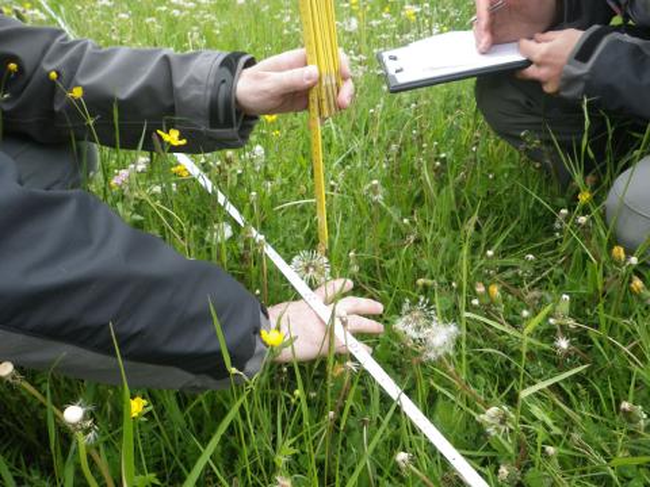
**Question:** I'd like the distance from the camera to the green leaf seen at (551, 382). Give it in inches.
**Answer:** 50in

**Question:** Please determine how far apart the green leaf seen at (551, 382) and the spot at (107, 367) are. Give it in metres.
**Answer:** 0.51m

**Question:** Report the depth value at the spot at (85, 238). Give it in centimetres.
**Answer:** 122cm

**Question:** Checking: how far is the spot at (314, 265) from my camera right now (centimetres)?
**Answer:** 158cm

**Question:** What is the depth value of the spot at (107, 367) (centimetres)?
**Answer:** 124cm

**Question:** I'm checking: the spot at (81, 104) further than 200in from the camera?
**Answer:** no

